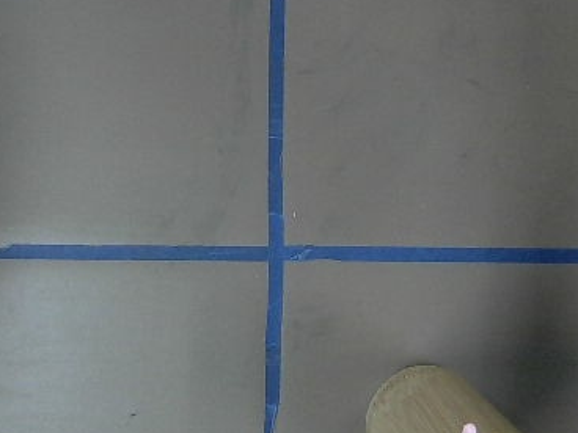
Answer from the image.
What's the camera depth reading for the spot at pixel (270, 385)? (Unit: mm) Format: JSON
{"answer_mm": 494}
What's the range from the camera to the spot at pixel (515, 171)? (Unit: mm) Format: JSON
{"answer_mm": 489}
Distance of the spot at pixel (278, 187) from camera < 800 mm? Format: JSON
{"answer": true}
